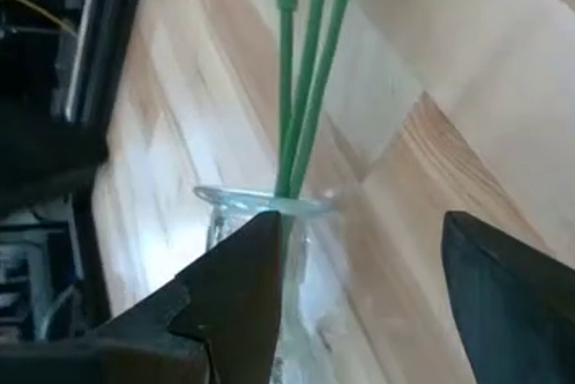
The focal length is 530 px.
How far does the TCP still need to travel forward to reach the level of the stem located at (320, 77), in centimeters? Still 7.5 cm.
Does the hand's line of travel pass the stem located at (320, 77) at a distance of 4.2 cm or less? yes
